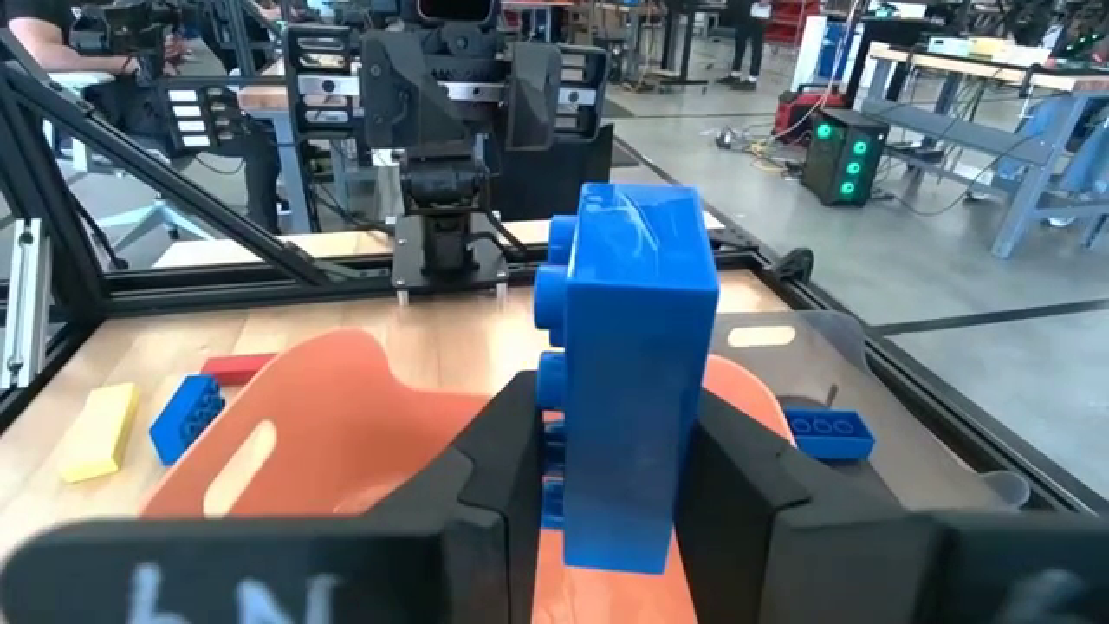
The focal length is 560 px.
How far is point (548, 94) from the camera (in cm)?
31.1
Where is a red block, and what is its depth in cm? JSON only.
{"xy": [233, 370], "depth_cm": 46.2}
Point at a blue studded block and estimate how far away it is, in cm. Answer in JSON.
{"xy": [626, 279], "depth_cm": 7.4}
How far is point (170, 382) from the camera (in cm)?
47.1
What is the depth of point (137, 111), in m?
1.606
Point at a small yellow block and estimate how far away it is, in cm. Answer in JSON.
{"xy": [94, 442], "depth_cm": 39.7}
